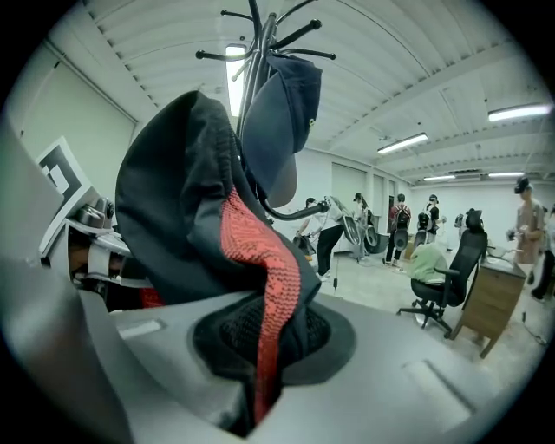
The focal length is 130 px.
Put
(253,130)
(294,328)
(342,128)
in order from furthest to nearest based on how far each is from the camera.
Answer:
(342,128), (253,130), (294,328)

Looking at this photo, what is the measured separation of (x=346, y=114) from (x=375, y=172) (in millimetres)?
2676

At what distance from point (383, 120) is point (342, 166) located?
1.768 metres

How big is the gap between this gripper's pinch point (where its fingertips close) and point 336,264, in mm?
2840

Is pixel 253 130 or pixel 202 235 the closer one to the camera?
pixel 202 235

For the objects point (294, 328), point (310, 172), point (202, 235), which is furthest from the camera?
point (310, 172)

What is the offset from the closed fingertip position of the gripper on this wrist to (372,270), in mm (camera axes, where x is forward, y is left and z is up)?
(2080, -1860, -916)

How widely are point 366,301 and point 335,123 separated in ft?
10.212

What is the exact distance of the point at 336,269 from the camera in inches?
91.66

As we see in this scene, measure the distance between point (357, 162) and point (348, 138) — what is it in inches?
59.62

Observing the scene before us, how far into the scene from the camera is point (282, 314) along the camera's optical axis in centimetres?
6.7

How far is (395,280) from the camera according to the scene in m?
1.690

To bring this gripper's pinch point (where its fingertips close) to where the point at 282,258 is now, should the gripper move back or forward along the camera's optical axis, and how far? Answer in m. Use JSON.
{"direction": "back", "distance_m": 0.027}

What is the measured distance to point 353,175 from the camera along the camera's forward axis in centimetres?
351.3

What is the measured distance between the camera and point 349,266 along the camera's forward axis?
2423 mm

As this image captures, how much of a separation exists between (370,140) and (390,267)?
2.912 m

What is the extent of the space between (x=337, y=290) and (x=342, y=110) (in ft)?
9.719

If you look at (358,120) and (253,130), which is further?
(358,120)

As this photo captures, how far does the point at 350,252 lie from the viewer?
3364 millimetres

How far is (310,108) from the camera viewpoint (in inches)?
4.83

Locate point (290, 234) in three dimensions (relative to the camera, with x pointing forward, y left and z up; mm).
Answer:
(2833, -240, -289)

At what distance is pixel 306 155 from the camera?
3.031 m

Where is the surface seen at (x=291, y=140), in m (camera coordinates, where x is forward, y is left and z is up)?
(0.142, -0.015, 0.097)

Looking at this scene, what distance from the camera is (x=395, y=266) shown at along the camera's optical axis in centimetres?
223.3

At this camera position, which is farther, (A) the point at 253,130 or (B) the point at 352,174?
(B) the point at 352,174

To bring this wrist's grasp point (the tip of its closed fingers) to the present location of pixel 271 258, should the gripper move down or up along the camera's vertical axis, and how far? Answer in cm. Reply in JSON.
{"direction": "up", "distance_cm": 3.0}

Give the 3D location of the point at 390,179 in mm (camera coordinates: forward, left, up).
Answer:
(3752, -4018, 1495)
